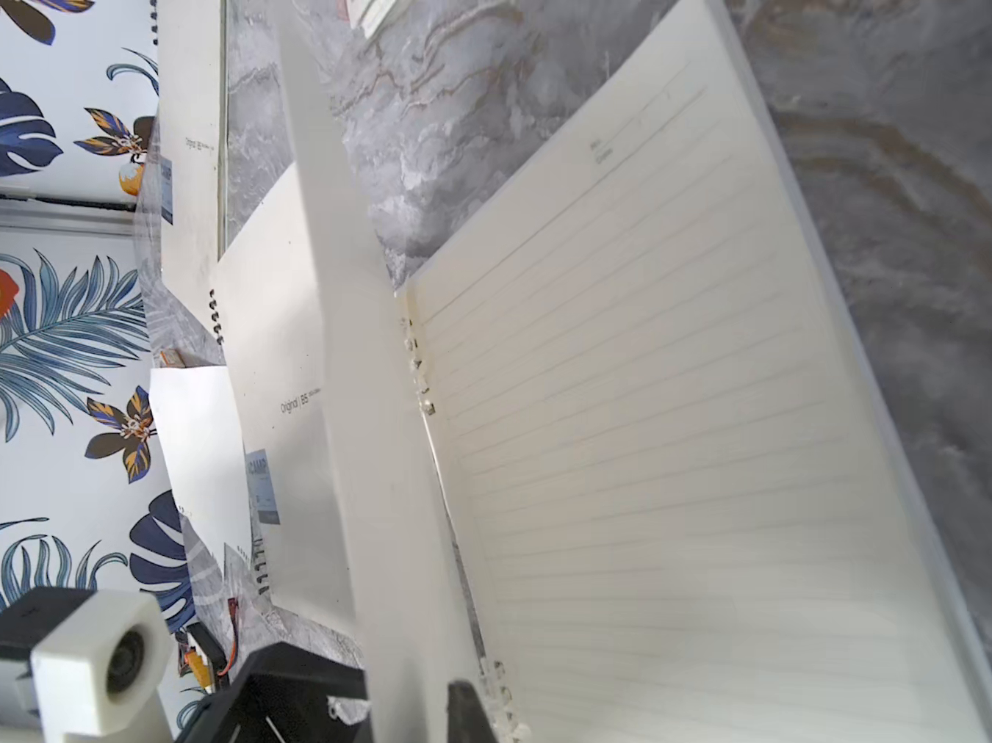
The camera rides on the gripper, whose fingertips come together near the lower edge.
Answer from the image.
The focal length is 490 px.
Input: I need to line up with the page at pixel 711,582. How far sideways?
Output: 0.076 metres to the right
Input: How far must I push the gripper forward so the fingertips line up with the page at pixel 711,582?
Output: about 0.040 metres
